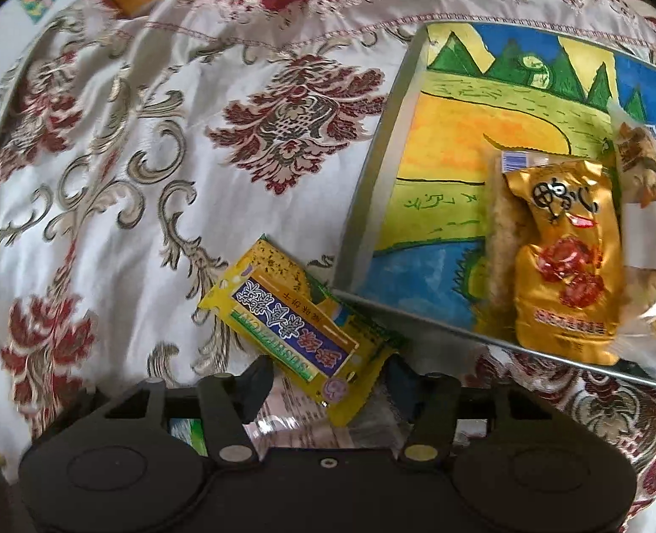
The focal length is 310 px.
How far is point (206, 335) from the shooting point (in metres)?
0.181

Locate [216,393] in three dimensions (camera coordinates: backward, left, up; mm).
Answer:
(-80, 32, -35)

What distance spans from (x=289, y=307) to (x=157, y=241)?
0.126 metres

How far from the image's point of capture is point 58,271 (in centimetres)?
21.0

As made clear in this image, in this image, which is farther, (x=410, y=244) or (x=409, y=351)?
(x=410, y=244)

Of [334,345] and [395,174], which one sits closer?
[334,345]

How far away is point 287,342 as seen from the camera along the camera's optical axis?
15.4cm

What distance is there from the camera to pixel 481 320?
145 millimetres

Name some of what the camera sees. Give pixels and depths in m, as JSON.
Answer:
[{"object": "yellow packet", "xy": [292, 329], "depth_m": 0.156}, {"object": "pale cracker bar", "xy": [501, 232], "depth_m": 0.138}, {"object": "gold packet", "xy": [567, 257], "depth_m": 0.110}]

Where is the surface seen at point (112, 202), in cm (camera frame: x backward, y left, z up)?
(-20.1, 16.7, 5.3)

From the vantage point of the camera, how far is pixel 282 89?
27.3 centimetres

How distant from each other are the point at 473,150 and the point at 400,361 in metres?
0.143

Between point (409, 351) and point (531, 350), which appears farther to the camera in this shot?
point (409, 351)

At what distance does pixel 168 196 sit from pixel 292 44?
0.231m

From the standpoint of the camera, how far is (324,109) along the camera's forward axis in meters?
0.234

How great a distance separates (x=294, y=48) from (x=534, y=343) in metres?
0.364

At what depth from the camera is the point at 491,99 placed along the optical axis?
18.7cm

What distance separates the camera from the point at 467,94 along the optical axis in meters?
0.196
